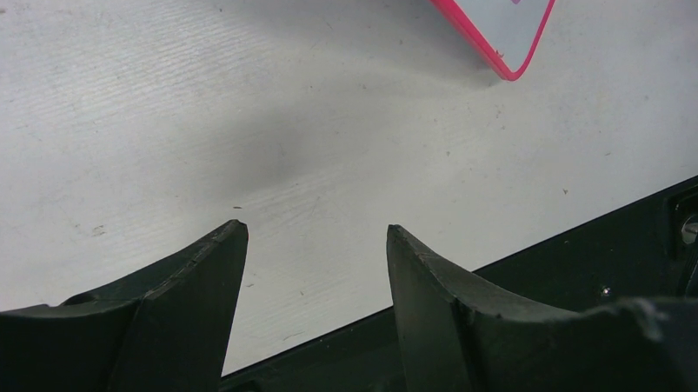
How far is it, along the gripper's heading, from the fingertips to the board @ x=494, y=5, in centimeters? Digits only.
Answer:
11.6
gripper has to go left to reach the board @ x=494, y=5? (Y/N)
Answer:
N.
